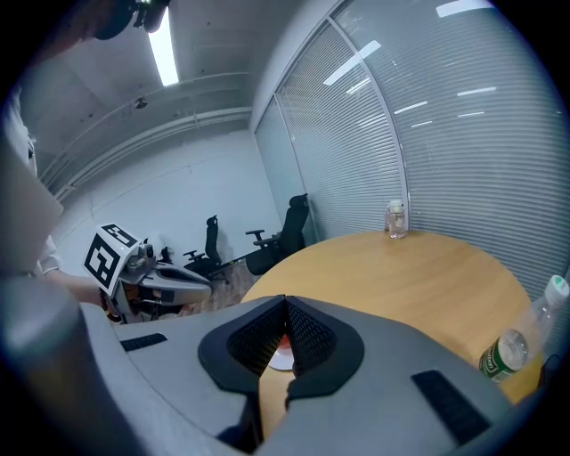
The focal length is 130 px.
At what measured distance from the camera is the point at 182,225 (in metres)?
2.009

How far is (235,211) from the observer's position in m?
2.296

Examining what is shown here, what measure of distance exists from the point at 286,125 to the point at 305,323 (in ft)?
5.770

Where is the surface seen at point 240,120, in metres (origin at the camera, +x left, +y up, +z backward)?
(0.898, 2.108, -2.158)

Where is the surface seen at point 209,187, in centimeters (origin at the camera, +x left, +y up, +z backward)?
(134.4, 70.9, -211.6)

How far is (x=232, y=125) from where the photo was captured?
2.116m

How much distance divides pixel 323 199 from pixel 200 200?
2031 millimetres

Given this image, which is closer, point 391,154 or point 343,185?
point 391,154

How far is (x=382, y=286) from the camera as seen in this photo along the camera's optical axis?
0.329 m

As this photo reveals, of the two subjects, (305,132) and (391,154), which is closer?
(391,154)

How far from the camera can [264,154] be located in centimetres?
211.4

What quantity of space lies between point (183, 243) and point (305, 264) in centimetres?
239.9

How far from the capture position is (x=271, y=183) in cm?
226.0

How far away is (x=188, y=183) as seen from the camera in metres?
1.991

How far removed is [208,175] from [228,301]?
6.723 ft

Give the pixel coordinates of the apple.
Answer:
(283,342)

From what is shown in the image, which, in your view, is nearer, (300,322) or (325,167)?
(300,322)

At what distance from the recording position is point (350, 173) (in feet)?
3.019
